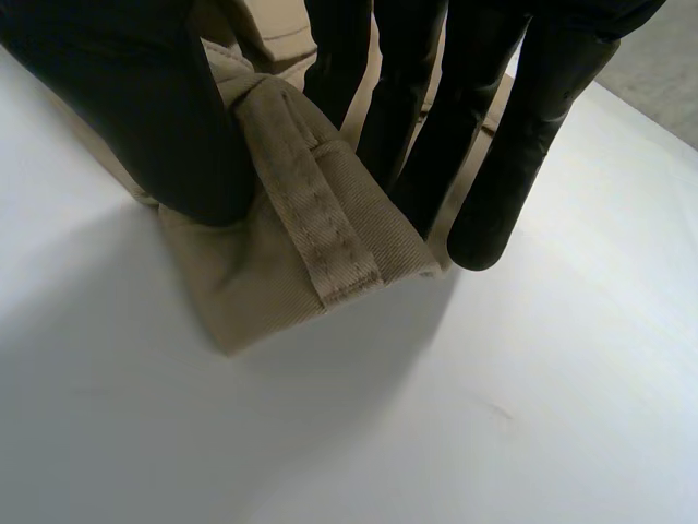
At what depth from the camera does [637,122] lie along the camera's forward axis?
0.55 metres

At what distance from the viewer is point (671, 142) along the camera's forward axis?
553 millimetres

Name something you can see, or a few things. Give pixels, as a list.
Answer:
- bunched waistband (293, 218)

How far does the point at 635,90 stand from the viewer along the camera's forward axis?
60.2cm

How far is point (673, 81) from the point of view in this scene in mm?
579

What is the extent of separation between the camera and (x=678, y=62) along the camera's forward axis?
56.7cm
